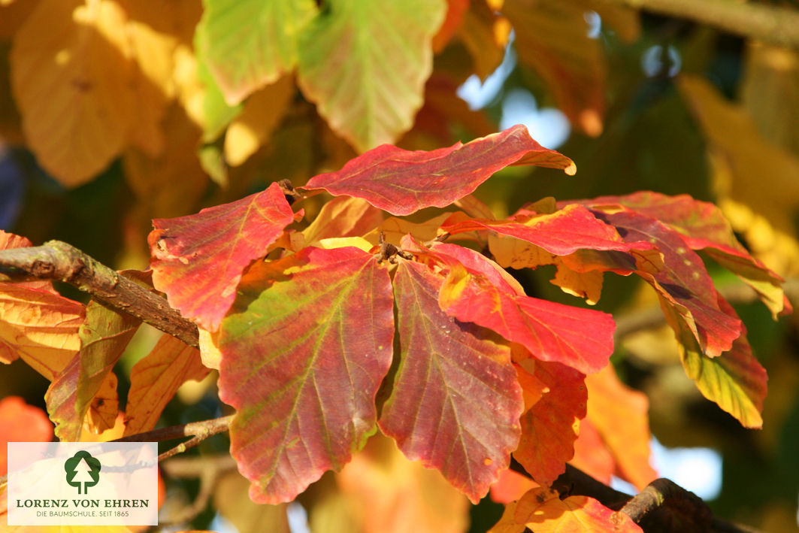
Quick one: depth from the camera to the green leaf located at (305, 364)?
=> Maybe 39.2 cm.
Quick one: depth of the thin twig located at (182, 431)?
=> Maybe 43.4 cm.
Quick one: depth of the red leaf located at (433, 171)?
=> Maybe 42.6 cm.
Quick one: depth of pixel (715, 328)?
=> Maybe 42.3 cm.
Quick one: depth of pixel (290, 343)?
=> Maybe 39.3 cm.
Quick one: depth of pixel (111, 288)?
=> Maybe 39.6 cm.
